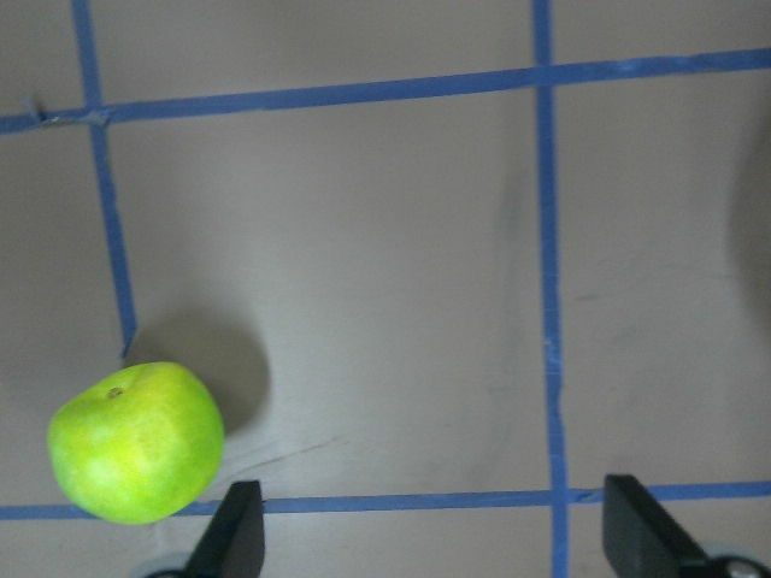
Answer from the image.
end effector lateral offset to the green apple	Left by 0.13 meters
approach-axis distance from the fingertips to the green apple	0.10 meters
